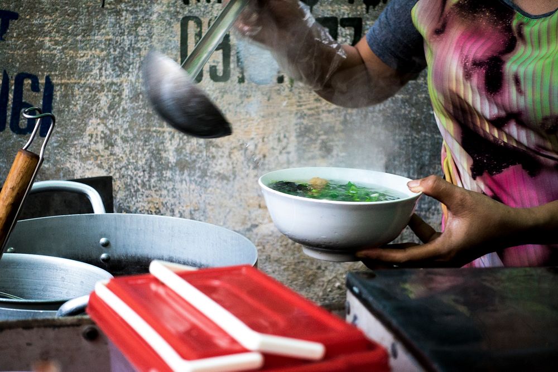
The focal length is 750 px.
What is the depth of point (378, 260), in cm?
97.9
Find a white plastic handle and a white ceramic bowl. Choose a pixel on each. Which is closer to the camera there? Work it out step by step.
White plastic handle: at (234, 322), depth ≈ 61.4 cm
White ceramic bowl: at (338, 217), depth ≈ 92.9 cm
Depths: 61.4 < 92.9
Closer to the camera: white plastic handle
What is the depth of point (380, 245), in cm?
99.0
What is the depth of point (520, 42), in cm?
106.0
